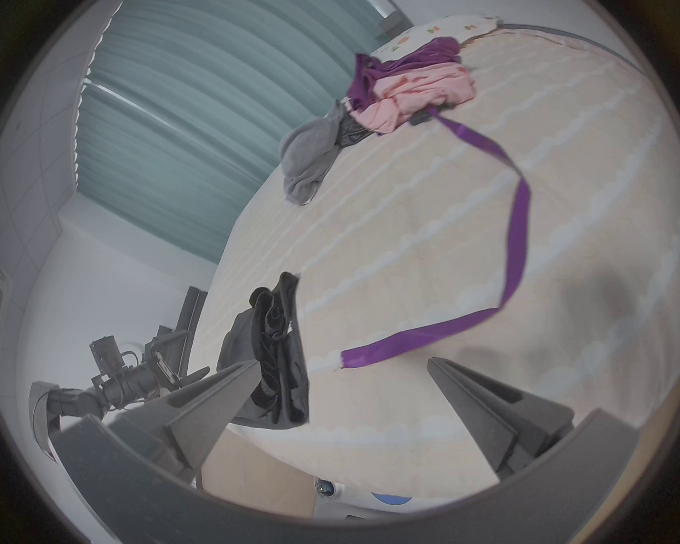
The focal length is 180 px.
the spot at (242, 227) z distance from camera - 100.5 cm
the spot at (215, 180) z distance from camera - 148.6 cm
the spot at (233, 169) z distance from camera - 142.7 cm
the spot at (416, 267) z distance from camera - 15.8 cm
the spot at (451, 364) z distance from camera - 7.4 cm
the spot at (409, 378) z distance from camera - 12.1 cm
